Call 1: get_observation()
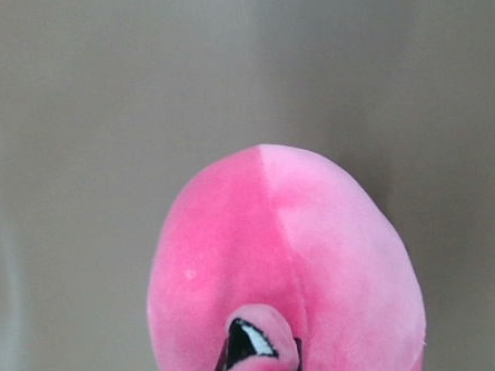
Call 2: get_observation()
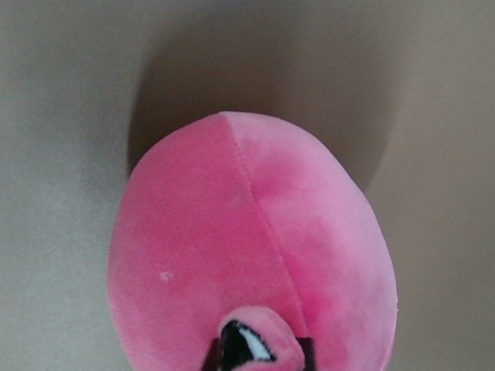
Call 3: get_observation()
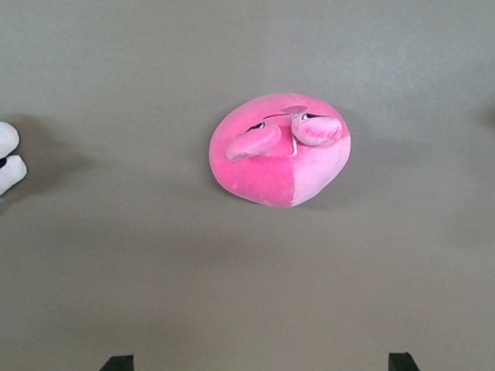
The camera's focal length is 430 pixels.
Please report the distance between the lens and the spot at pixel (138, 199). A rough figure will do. roughly 69cm
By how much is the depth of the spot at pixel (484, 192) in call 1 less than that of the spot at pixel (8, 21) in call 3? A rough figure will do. 13cm
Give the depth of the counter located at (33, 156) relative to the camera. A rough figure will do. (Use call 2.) roughly 24cm
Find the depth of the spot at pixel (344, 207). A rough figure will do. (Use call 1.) roughly 18cm
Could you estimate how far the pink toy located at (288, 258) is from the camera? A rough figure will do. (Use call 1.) roughly 16cm
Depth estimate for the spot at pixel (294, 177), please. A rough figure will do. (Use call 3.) roughly 52cm
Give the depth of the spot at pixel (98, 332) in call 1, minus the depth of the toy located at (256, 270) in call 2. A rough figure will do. 46cm
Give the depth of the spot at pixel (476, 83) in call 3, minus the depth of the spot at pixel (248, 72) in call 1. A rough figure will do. 9cm
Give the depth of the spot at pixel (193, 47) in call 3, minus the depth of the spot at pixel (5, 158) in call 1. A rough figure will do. 9cm
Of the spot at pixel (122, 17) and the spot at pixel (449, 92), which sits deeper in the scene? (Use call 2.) the spot at pixel (449, 92)
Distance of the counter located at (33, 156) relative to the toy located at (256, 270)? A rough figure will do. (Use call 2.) roughly 15cm
